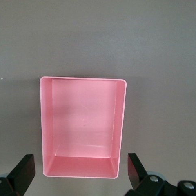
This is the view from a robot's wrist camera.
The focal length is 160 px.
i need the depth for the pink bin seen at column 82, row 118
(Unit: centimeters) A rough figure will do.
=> Estimated at 56 centimeters.
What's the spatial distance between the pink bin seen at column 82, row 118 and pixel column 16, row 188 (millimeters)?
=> Roughly 450 millimeters.
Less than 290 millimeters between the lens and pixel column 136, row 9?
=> No
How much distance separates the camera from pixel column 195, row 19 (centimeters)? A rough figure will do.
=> Somewhere near 51 centimeters.
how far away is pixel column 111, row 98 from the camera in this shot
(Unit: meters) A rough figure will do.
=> 0.55 meters from the camera.
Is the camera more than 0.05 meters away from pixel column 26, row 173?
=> Yes
